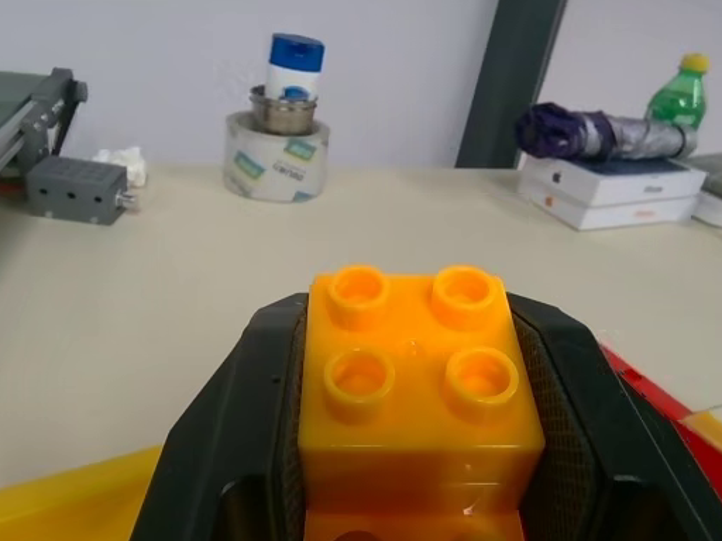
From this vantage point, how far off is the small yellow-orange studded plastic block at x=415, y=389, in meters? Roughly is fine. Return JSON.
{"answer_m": 0.07}

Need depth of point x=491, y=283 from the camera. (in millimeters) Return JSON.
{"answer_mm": 86}

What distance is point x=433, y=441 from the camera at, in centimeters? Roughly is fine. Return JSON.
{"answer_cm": 7}

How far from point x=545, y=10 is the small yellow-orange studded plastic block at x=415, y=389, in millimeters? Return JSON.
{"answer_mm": 949}

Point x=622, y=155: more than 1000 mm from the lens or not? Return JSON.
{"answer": false}

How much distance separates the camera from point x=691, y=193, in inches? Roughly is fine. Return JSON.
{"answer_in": 24}

